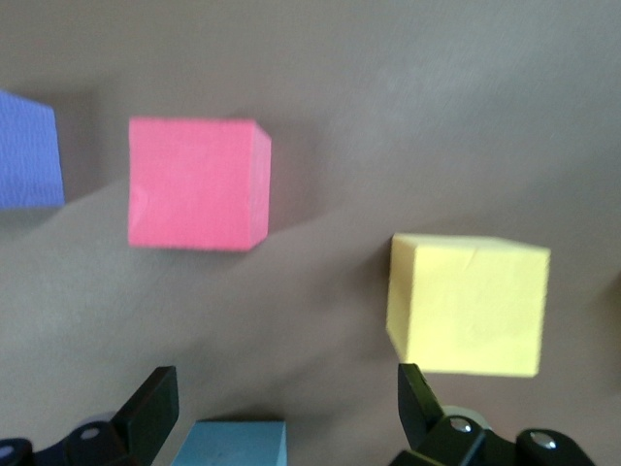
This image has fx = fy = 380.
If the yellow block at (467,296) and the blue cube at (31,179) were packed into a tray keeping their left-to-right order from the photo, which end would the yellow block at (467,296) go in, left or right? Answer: right
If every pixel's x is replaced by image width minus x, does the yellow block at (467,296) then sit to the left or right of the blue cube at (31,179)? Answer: left
